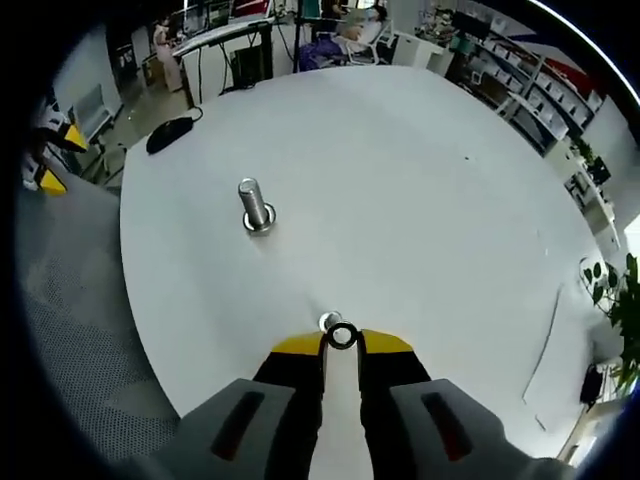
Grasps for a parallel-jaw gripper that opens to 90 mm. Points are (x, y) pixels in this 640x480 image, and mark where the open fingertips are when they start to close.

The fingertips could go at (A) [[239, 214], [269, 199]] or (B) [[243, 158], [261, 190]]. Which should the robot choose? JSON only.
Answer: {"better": "A", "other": "finger_hits_object"}

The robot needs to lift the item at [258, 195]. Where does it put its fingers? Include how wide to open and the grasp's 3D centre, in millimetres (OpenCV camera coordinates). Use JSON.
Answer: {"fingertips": [[235, 214], [274, 199]], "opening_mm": 41, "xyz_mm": [-77, -31, 192]}

